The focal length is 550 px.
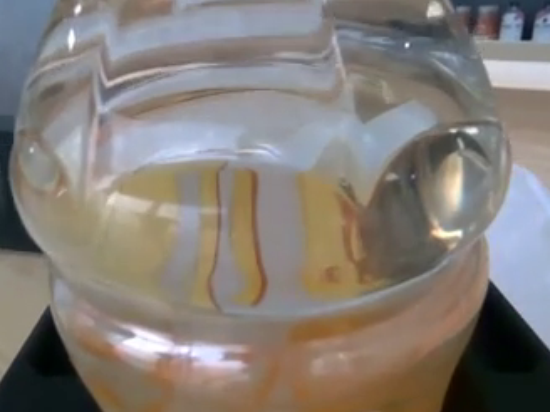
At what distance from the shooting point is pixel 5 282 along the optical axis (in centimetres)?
47.1

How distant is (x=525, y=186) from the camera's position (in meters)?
0.327

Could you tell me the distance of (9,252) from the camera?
1.717 feet

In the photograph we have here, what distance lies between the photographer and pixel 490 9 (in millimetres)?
1869
